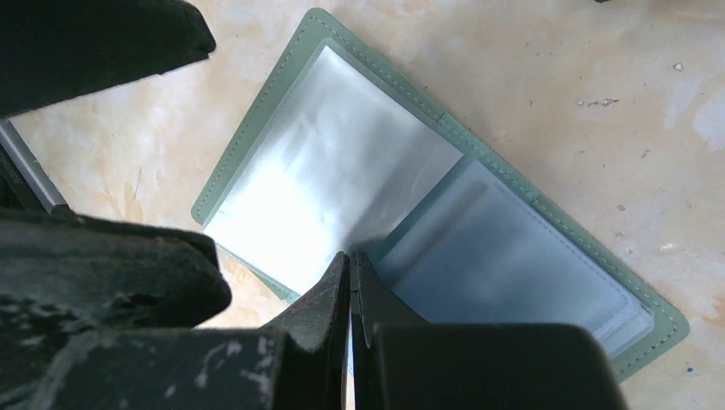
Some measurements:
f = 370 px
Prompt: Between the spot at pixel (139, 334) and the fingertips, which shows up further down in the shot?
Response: The spot at pixel (139, 334).

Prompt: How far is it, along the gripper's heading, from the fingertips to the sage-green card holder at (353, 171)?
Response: 25 millimetres.

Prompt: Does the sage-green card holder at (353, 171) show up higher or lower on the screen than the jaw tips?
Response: Higher.

